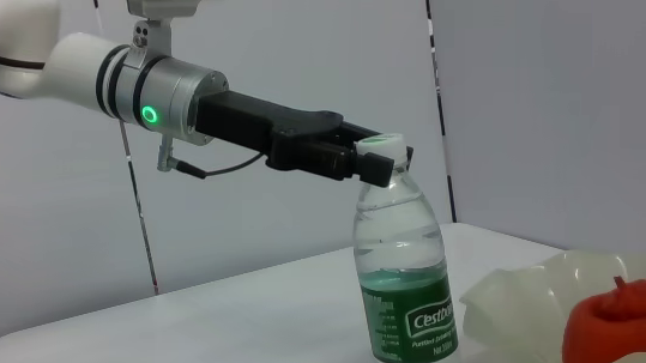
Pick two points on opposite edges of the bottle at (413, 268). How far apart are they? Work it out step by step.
Actual span ≈ 6.0 cm
Edge pixels: (359, 278), (445, 263)
Span in pixels = √((445 − 359)² + (278 − 263)²) = 87 px
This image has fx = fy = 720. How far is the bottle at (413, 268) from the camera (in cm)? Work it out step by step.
Distance from the camera = focal length × actual span ÷ span in pixels = 720 × 6.0 ÷ 87 = 49.7 cm
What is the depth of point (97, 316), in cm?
84.6
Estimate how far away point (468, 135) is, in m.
0.92
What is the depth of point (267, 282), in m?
0.87
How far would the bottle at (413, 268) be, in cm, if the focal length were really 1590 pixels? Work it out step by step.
Distance from the camera = focal length × actual span ÷ span in pixels = 1590 × 6.0 ÷ 87 = 109.7 cm
